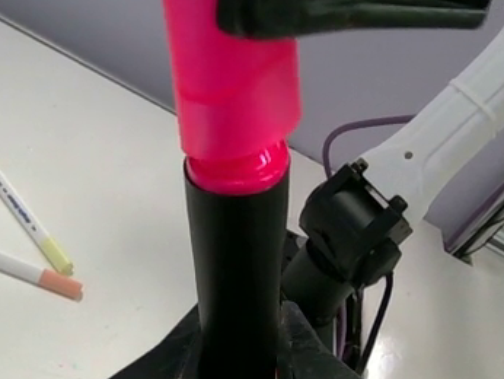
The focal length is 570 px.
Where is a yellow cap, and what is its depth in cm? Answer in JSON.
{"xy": [56, 254], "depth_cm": 44.2}
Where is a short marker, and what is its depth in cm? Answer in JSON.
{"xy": [236, 328], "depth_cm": 10.0}
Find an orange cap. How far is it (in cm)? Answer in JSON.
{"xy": [61, 284], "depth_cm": 42.8}
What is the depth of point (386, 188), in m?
0.456
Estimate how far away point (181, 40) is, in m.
0.072
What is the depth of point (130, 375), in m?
0.094
